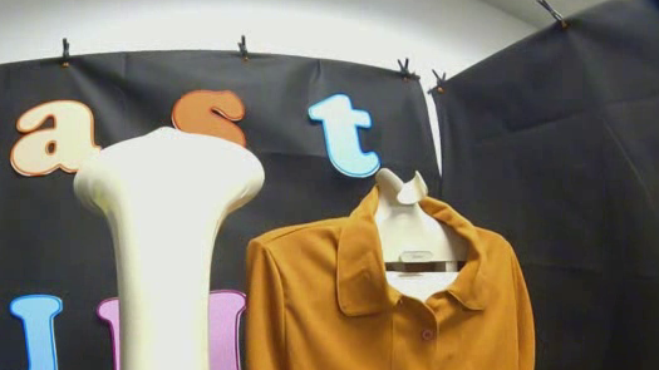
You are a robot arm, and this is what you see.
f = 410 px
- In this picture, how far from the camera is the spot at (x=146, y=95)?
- 38.7 inches, roughly.
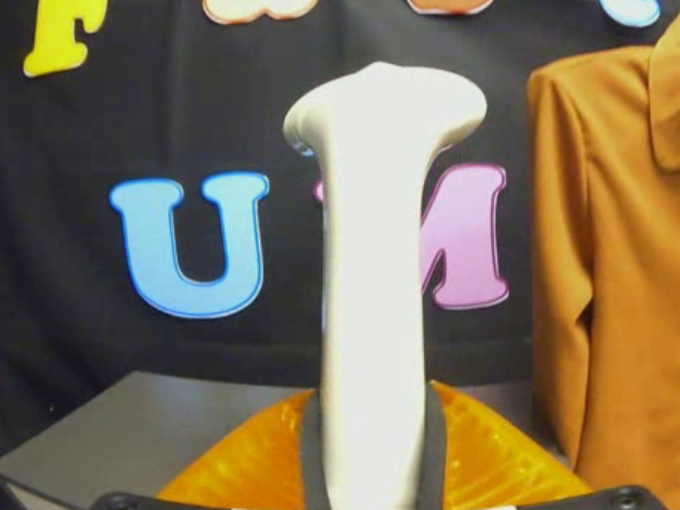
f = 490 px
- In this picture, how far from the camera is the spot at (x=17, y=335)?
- 36.9 inches, roughly.
